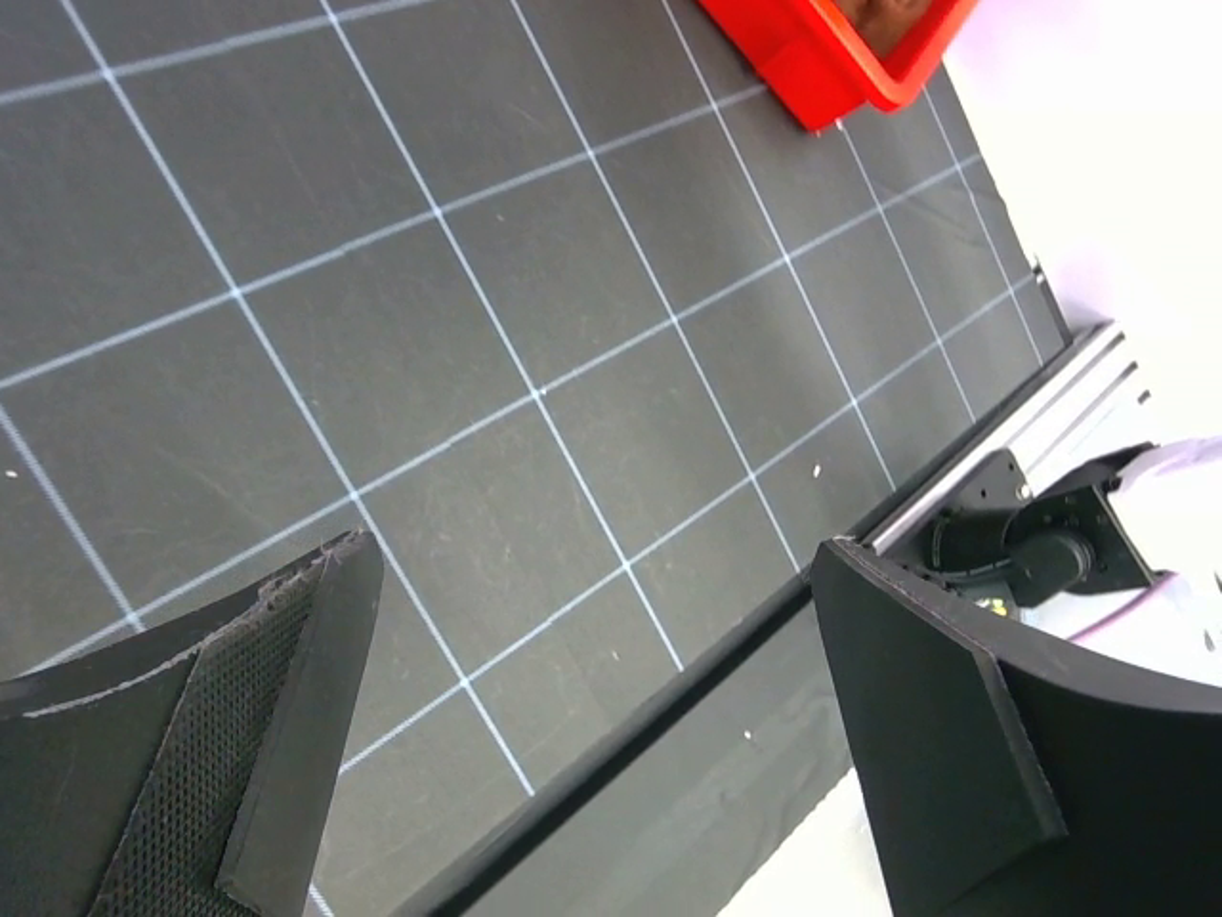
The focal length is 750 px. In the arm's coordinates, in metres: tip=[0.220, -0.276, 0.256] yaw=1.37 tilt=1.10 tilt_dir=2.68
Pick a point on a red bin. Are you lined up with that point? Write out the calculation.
Red bin: at (799, 42)
Where the gripper would land if lowered vertically: (379, 571)
Error right in the picture ≈ 0.224 m
Error up in the picture ≈ 0.322 m
Picture right, in the arm's axes = (cos(yaw), sin(yaw)) = (cos(1.37), sin(1.37)) = (0.199, 0.980)
Picture up, in the arm's axes = (-sin(yaw), cos(yaw)) = (-0.980, 0.199)
Move = error right × picture right + error up × picture up = 0.224 × (0.199, 0.980) + 0.322 × (-0.980, 0.199) = (-0.271, 0.284) m
Goal = tip + move = (0.220, -0.276) + (-0.271, 0.284) = (-0.051, 0.008) m
Distance to move = √((-0.271)² + 0.284²) = 0.393 m
Lined up (within 0.02 m)? 0.393 ≥ 0.02, so no
